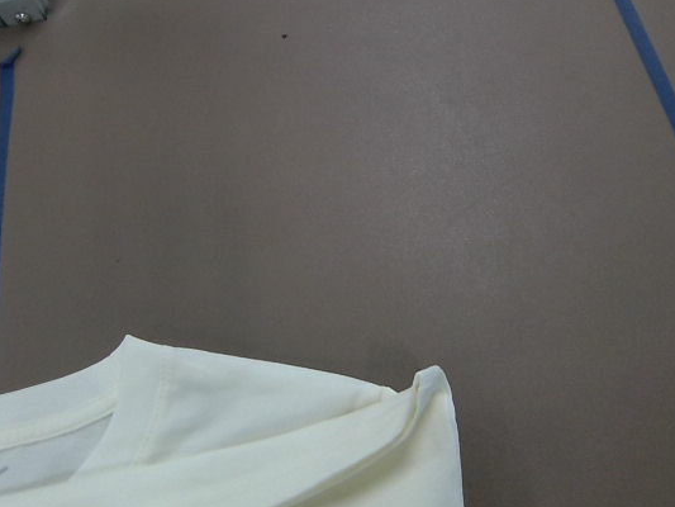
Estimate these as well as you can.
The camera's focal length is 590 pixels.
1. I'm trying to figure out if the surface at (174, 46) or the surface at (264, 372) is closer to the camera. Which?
the surface at (264, 372)
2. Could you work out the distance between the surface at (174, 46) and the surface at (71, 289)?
about 17.2 centimetres
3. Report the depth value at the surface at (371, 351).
about 29.7 centimetres
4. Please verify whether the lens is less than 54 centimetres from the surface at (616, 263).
yes
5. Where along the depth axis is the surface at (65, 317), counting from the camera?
about 32.0 centimetres
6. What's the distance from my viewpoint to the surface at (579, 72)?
about 34.6 centimetres
